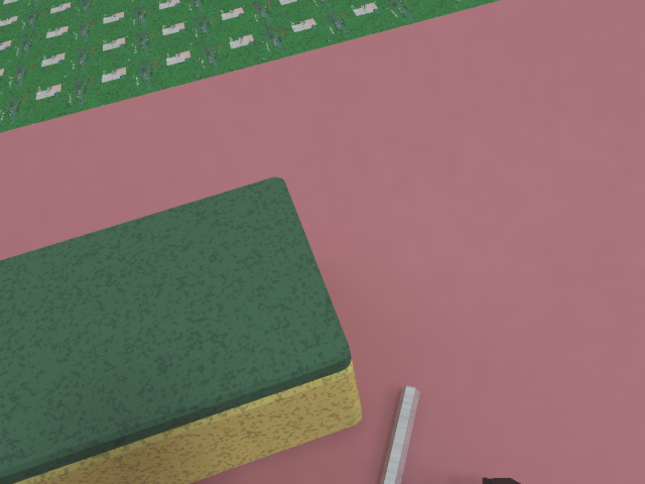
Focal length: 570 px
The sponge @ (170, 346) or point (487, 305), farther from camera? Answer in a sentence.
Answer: It would be point (487, 305).
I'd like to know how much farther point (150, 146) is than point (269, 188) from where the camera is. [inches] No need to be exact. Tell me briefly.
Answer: 3 inches more distance.
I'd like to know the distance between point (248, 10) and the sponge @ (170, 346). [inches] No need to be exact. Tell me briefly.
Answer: About 95 inches, straight-line.
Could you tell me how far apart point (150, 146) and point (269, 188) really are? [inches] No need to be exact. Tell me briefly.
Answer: Around 4 inches.
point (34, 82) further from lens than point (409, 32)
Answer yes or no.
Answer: yes
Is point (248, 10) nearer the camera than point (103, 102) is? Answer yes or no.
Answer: no
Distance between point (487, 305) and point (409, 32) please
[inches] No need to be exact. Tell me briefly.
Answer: Estimated: 7 inches.
